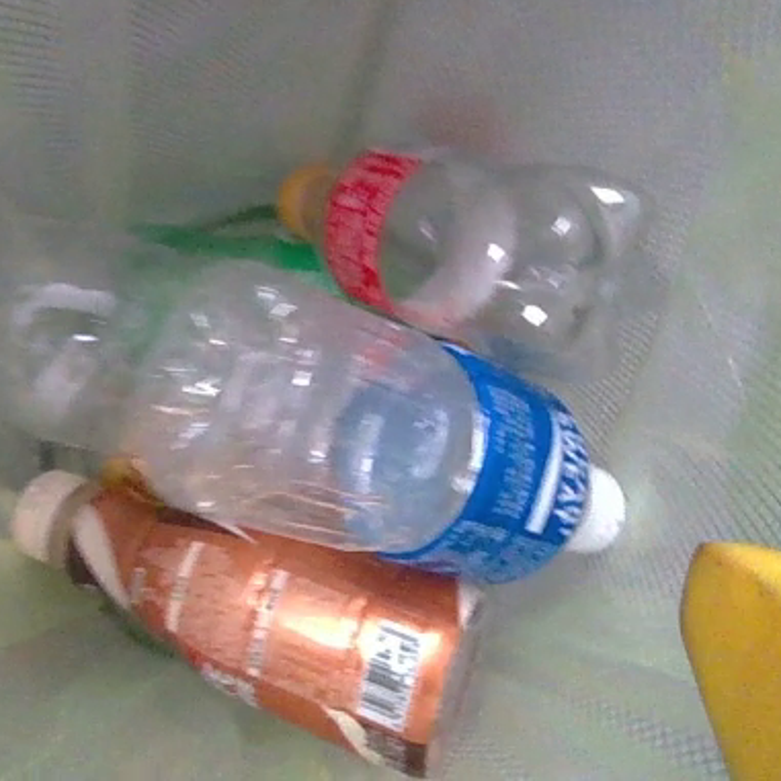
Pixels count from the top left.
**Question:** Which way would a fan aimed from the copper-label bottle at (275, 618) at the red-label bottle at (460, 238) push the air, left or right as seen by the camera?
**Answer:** right

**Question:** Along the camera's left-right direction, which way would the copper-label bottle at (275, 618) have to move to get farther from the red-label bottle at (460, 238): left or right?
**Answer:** left

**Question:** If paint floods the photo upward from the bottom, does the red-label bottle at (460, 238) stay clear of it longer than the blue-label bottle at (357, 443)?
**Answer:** yes

